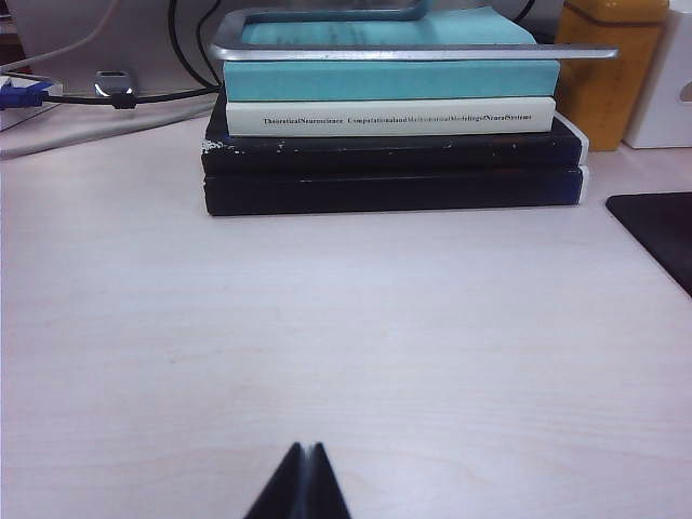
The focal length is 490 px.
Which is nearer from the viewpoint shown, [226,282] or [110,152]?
[226,282]

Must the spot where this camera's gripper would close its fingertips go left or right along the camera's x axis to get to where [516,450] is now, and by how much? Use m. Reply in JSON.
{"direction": "right", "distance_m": 0.083}

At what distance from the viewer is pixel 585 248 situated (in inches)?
13.59

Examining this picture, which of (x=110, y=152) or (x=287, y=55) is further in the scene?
(x=110, y=152)

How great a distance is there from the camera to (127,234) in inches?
13.86

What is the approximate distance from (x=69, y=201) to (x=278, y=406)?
263 mm

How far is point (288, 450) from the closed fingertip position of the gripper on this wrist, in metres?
0.135

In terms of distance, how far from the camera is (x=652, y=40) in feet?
1.339

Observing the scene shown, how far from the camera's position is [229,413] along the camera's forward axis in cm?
23.6

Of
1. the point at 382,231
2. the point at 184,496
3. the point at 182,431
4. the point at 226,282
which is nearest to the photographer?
the point at 184,496

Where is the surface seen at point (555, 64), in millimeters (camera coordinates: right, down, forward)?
(154, -147, 375)

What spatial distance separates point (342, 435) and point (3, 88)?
49.3 cm

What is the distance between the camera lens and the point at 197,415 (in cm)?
23.5

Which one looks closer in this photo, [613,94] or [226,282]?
[226,282]

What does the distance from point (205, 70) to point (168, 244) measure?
11.14 inches

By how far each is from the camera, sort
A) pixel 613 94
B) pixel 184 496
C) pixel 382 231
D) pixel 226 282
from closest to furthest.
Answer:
1. pixel 184 496
2. pixel 226 282
3. pixel 382 231
4. pixel 613 94

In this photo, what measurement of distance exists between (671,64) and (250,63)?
1.156 ft

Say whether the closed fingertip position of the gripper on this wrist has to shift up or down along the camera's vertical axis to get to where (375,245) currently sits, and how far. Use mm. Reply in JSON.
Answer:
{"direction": "up", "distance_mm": 46}

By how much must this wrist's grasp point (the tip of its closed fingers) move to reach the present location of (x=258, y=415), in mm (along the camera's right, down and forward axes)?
(-36, 38, 139)

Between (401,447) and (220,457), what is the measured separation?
81 millimetres

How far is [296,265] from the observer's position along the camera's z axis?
327 mm

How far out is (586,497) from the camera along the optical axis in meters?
0.206

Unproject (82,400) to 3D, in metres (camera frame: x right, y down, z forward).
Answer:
(-0.131, 0.069, 0.240)

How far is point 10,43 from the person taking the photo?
0.579 meters

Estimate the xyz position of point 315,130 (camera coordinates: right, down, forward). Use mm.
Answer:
(-28, -97, 373)

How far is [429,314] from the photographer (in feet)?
0.957

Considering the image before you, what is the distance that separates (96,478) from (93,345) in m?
0.082
